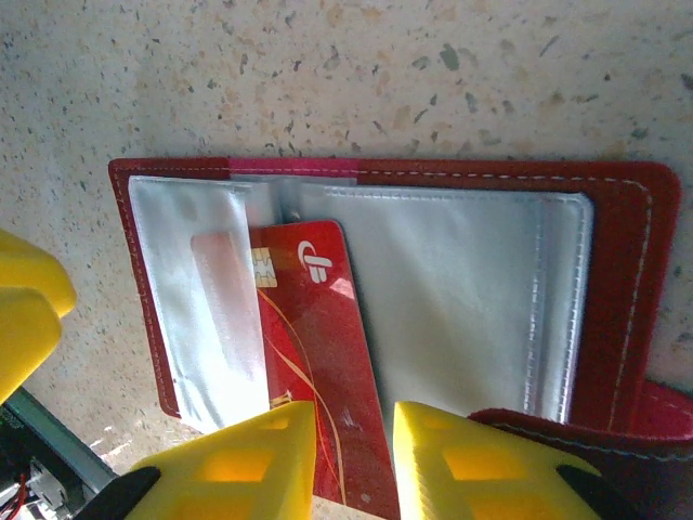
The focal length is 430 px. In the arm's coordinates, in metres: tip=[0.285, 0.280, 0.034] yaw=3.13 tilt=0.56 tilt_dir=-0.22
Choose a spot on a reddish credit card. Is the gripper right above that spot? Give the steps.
Reddish credit card: pixel (316, 349)
Going straight down, the gripper lands at: (391, 379)
Offset right in the picture: about -0.021 m
Offset up in the picture: about 0.004 m
Picture right, in the arm's axes = (cos(yaw), sin(yaw)) = (cos(3.13), sin(3.13)) = (-1.000, 0.012)
Picture up, in the arm's axes = (-sin(yaw), cos(yaw)) = (-0.012, -1.000)
Move = offset right * picture right + offset up * picture up = -0.021 * (-1.000, 0.012) + 0.004 * (-0.012, -1.000) = (0.021, -0.004) m
Target = tip + move = (0.285, 0.280) + (0.021, -0.004) = (0.306, 0.276) m
Distance to move = sqrt(0.021^2 + (-0.004)^2) = 0.021 m
Lined up (within 0.02 m)? 0.021 >= 0.02, so no
